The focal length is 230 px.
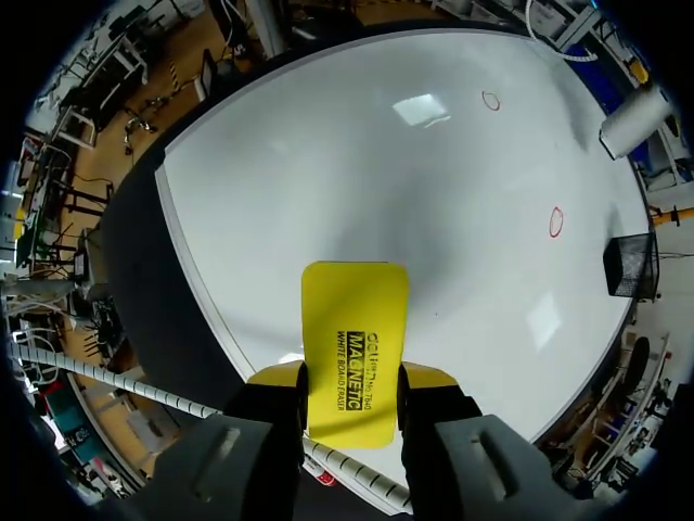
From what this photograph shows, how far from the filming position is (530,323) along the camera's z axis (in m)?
0.18

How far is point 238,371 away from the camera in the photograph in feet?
0.57

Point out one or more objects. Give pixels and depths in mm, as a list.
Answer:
- yellow eraser (356,325): 95 mm

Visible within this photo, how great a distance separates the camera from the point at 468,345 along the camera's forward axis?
6.91 inches

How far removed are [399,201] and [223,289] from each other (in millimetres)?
167

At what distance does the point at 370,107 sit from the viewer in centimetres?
18.0

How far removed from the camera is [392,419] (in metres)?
0.09

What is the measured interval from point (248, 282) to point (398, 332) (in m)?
0.14

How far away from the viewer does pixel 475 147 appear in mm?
179

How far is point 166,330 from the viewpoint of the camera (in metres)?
0.18

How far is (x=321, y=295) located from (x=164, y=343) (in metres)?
0.22

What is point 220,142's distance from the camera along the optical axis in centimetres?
18.0

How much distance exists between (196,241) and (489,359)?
0.30 meters

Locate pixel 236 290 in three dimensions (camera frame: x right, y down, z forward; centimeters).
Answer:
(-9.8, 2.1, 17.7)

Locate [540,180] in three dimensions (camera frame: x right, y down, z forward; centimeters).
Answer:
(21.0, -9.5, 17.8)
